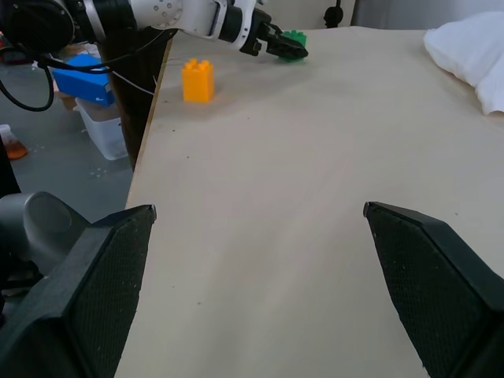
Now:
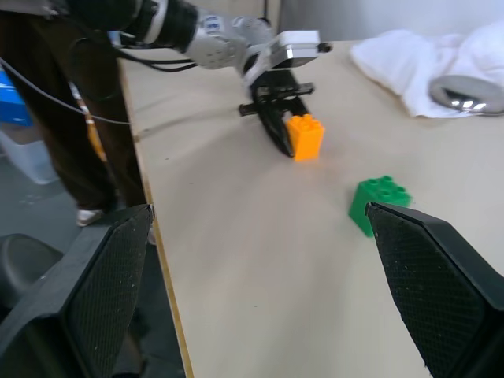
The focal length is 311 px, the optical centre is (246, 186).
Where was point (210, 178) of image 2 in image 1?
[208, 155]
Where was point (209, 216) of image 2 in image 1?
[188, 193]
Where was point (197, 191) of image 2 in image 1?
[188, 166]
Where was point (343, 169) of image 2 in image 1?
[369, 163]
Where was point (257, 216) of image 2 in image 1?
[242, 201]
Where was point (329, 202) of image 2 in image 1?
[336, 198]
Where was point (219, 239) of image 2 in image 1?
[188, 218]
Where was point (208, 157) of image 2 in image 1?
[215, 133]
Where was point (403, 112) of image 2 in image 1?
[476, 107]
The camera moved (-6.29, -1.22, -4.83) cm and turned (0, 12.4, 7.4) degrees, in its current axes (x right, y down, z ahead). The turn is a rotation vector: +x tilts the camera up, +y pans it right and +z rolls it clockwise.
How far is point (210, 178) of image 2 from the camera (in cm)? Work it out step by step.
Match in image 1: (208, 155)
Lens distortion: small
With the camera's turn undone = (208, 155) rotated by (0, -12.4, -7.4) degrees = (133, 163)
Disparity in x = 133 − 210 = -77 px
Pixels from centre = 133 − 246 = -113 px
Depth = (focal length × move right − pixels from centre × move ahead) / disparity = (311 × (-6.29) − (-113) × (-4.83)) / (-77) = (-1956.19 − 545.79) / (-77) = -2501.98 / (-77) = 32.5 cm
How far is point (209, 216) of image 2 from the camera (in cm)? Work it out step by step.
Match in image 1: (188, 193)
Lens distortion: small
With the camera's turn undone = (188, 193) rotated by (0, -12.4, -7.4) degrees = (116, 206)
Disparity in x = 116 − 209 = -93 px
Pixels from centre = 116 − 246 = -130 px
Depth = (focal length × move right − pixels from centre × move ahead) / disparity = (311 × (-6.29) − (-130) × (-4.83)) / (-93) = (-1956.19 − 627.9) / (-93) = -2584.09 / (-93) = 27.8 cm
